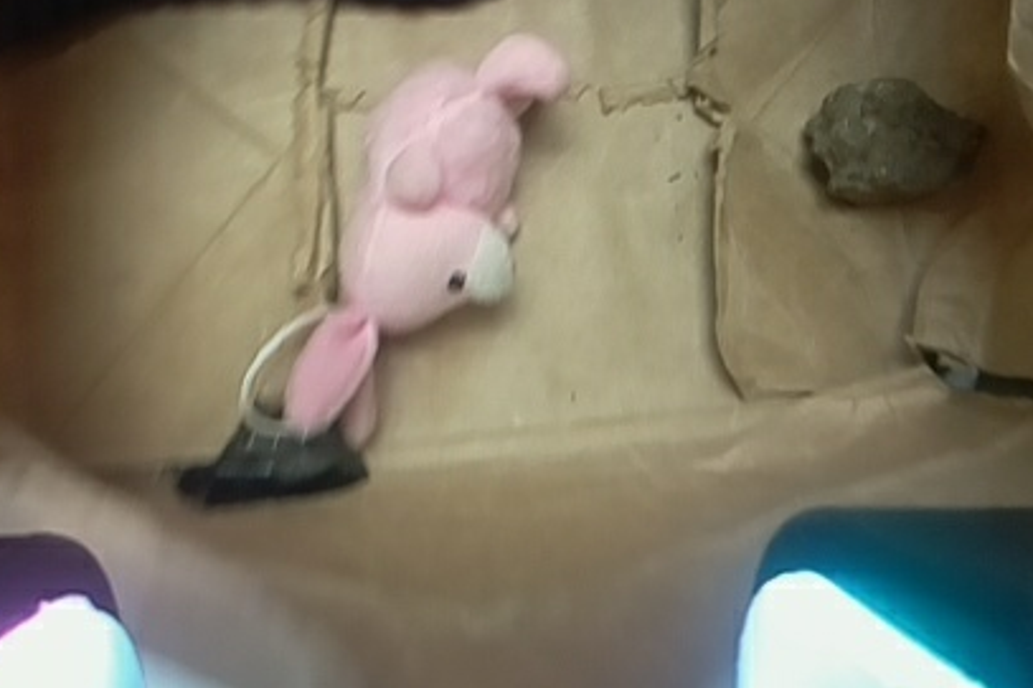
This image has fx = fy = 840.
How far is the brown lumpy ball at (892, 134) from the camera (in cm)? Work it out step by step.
Physical size ≈ 3.1 cm
Edges: (892, 79), (892, 204)
Size in the image = 204 - 79 = 125 px
Distance from the camera = focal length · physical size / size in the image = 840 · 3.1 / 125 = 20.8 cm
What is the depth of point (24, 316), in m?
0.22
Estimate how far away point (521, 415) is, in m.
0.22
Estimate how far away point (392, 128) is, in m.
0.19
